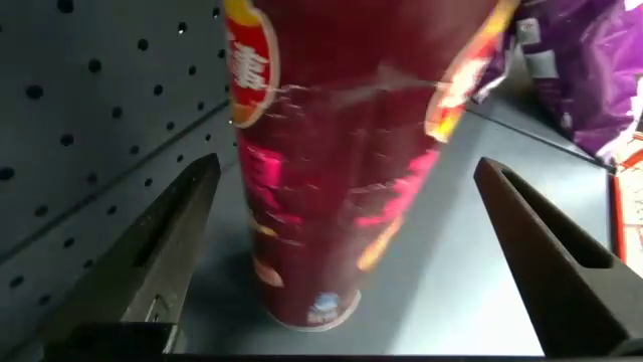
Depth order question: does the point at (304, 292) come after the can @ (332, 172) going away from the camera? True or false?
True.
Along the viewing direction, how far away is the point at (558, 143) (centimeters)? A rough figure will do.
33 centimeters.
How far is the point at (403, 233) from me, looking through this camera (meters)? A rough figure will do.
0.23 meters.
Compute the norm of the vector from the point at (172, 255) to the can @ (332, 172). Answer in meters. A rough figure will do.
0.05 meters.
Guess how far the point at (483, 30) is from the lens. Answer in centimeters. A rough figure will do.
7 centimeters.
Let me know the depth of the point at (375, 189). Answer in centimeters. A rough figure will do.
10 centimeters.
